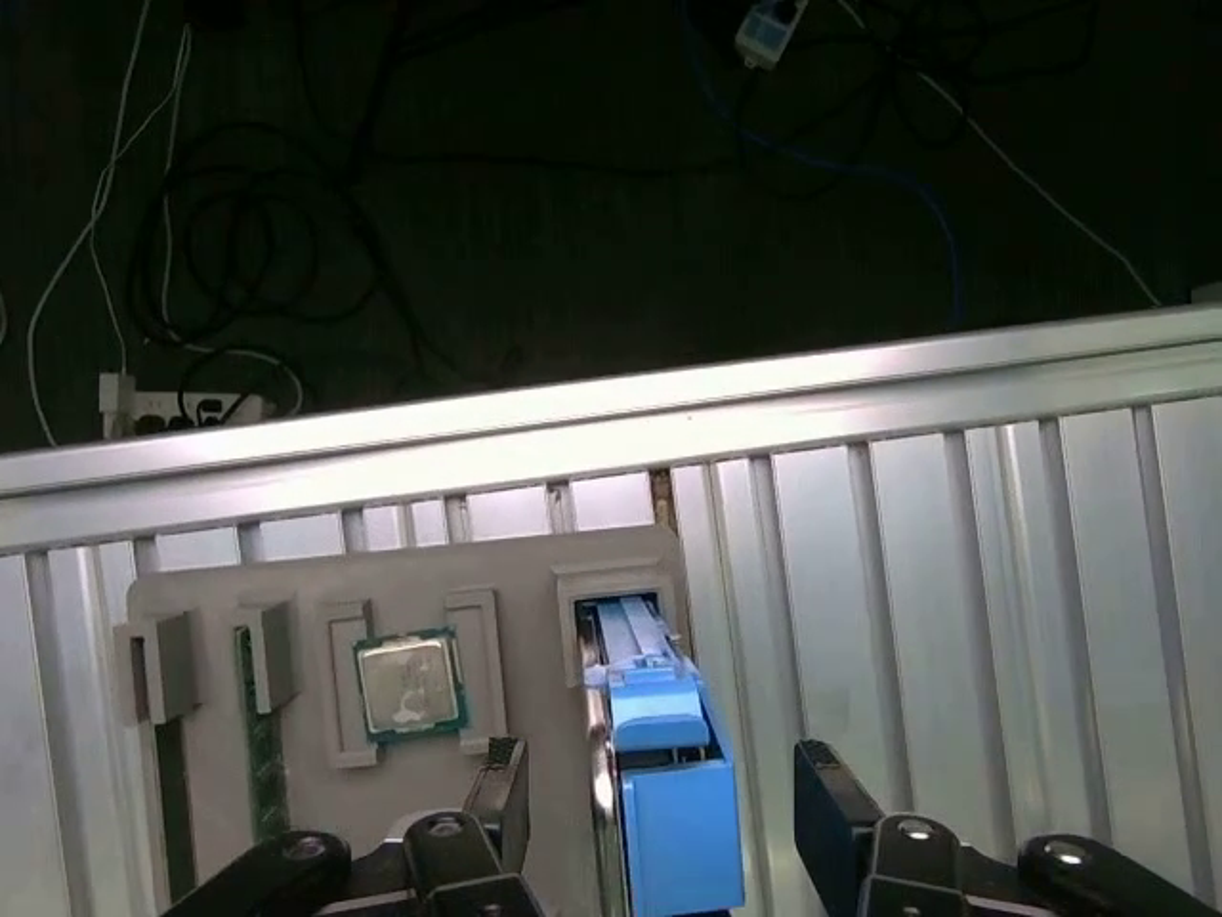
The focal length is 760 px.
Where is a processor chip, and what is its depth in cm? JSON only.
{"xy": [407, 684], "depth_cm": 27.1}
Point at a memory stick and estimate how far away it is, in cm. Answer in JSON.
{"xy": [258, 736], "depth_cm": 26.0}
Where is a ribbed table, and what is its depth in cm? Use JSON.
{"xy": [957, 575], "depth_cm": 30.2}
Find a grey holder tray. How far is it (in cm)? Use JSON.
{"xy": [212, 591], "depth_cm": 27.9}
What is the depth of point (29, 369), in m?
1.093
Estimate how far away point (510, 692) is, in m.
0.284
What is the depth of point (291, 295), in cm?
110.5
